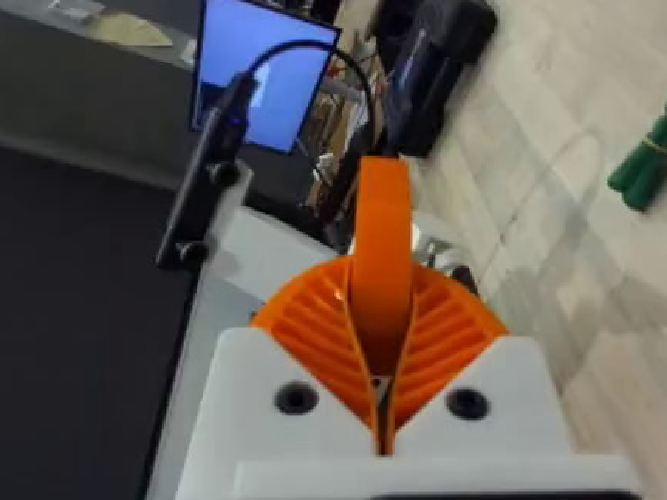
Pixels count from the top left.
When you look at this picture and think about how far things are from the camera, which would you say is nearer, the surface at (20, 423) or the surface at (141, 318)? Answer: The surface at (20, 423)
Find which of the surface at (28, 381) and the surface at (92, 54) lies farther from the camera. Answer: The surface at (92, 54)
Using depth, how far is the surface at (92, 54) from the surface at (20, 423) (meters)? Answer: ~1.70 meters
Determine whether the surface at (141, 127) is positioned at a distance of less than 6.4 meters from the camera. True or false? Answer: True
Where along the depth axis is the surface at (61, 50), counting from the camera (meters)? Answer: ~2.73 meters
